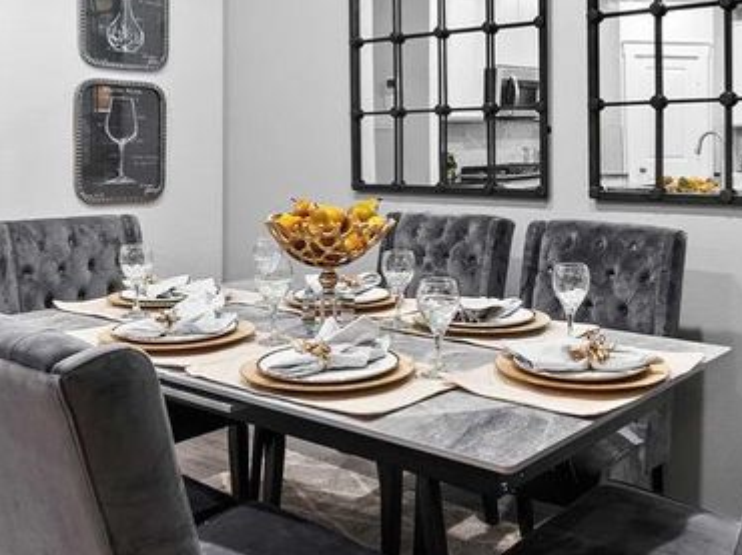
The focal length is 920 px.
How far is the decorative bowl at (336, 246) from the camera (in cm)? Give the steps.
Endpoints: (372, 198), (305, 267)
Real size ≈ 21.5 cm
Size in the image = √((372 - 305)² + (267 - 198)²) = 96 px
Depth = focal length · real size / size in the image = 920 · 21.5 / 96 = 206.0 cm
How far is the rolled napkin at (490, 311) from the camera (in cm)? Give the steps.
Endpoints: (458, 307), (523, 307)
Real size ≈ 15.4 cm
Size in the image = 523 - 458 = 65 px
Depth = focal length · real size / size in the image = 920 · 15.4 / 65 = 218.0 cm
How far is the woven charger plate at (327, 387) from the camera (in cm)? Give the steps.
Endpoints: (242, 379), (413, 374)
Real size ≈ 30.5 cm
Size in the image = √((413 - 242)² + (379 - 374)²) = 171 px
Depth = focal length · real size / size in the image = 920 · 30.5 / 171 = 164.1 cm
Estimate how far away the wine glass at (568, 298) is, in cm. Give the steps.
Endpoints: (571, 261), (571, 334)
Real size ≈ 15.0 cm
Size in the image = 334 - 261 = 73 px
Depth = focal length · real size / size in the image = 920 · 15.0 / 73 = 189.0 cm
